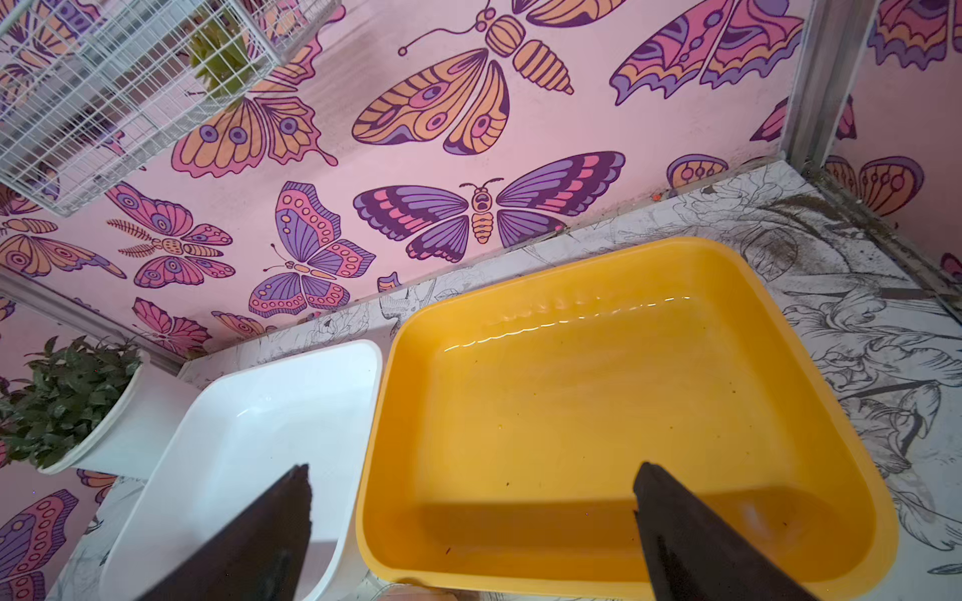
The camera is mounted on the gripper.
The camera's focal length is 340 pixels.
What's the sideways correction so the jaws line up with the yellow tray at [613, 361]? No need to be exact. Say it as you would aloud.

Right by one hundred forty-one millimetres

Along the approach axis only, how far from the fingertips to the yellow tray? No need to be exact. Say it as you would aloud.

Two hundred nineteen millimetres

